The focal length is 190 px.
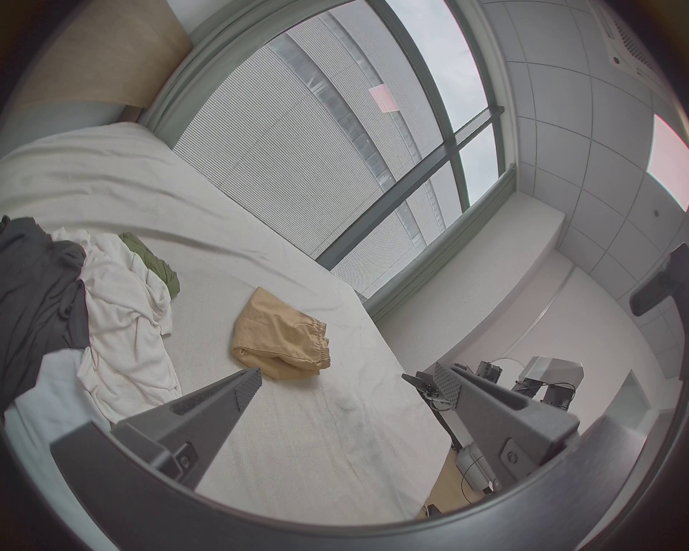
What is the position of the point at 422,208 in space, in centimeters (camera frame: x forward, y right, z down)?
(166.0, 75.2, -65.5)

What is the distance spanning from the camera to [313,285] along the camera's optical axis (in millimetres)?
990

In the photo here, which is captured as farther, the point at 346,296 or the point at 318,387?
the point at 346,296

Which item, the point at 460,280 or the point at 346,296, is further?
the point at 460,280

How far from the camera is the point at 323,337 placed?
1.668 ft

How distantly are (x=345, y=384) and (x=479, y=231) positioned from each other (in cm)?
236.5

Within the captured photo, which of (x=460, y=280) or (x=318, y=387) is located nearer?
(x=318, y=387)

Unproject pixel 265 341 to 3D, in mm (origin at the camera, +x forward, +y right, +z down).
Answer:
(374, -172, 142)

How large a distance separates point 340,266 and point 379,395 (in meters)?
1.156

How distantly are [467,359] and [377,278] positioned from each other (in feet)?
5.456

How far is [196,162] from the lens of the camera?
78.3 centimetres

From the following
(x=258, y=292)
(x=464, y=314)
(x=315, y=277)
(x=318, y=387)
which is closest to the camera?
(x=318, y=387)

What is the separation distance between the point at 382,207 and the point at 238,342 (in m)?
1.407

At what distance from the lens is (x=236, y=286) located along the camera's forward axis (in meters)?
0.474

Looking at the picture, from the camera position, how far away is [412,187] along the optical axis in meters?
1.391

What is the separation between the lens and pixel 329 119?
969mm

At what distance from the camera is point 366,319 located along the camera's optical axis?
4.441 ft

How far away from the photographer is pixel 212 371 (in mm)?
264

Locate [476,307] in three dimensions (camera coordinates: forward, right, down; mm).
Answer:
(1684, 1373, 328)

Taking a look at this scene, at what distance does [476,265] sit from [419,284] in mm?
704

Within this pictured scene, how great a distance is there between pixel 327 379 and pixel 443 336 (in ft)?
5.541

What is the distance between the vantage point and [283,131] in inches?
35.80

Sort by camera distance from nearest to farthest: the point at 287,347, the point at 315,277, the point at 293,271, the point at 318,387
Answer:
the point at 287,347 → the point at 318,387 → the point at 293,271 → the point at 315,277
